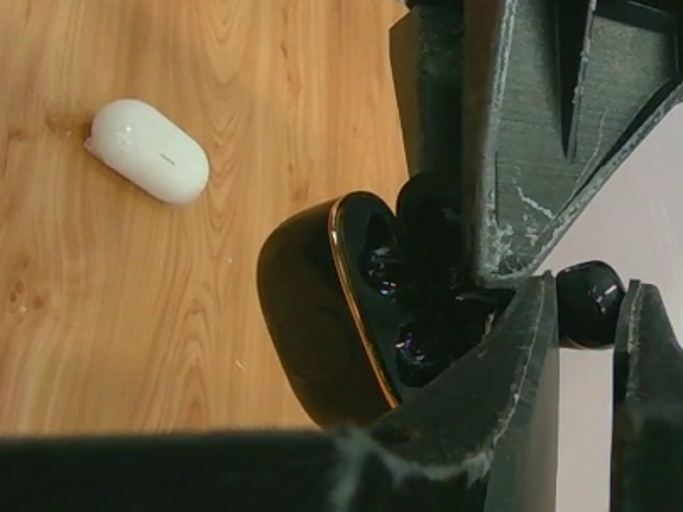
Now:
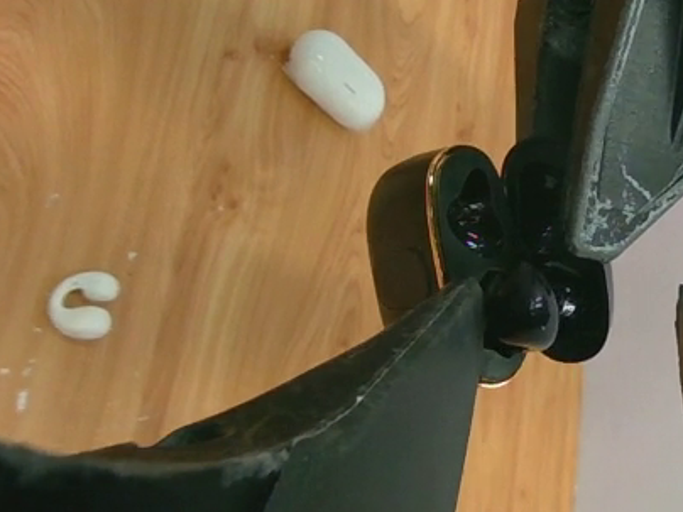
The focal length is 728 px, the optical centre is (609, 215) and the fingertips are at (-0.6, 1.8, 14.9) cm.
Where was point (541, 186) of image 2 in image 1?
[442, 220]
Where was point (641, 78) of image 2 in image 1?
[524, 96]
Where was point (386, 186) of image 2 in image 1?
[274, 248]
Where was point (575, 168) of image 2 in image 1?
[470, 199]
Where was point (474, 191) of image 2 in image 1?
[377, 237]
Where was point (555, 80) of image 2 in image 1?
[438, 108]
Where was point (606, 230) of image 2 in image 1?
[511, 256]
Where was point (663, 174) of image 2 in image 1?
[561, 190]
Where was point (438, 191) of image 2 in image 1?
[344, 242]
